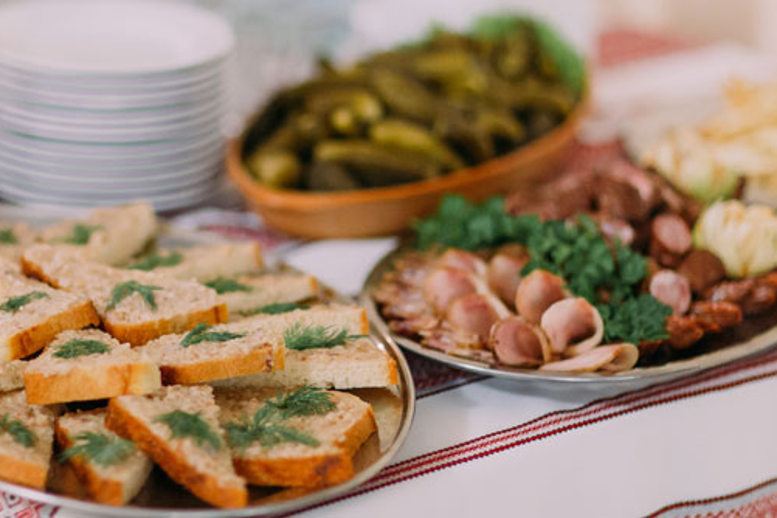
Let me check the distance from the metal serving platter at (717,354) to the green herb garnish at (557,258).
A: 48 cm
B: 13 cm
C: 24 cm
B
Let me check the distance from the white ceramic plate at (101,34) to the pile of sandwiches at (103,357).
A: 30 cm
B: 82 cm
C: 50 cm
C
Let me check the distance from the clay bowl of pickles at (413,131) to the spot at pixel (554,324).
A: 29 cm
B: 44 cm
C: 66 cm
A
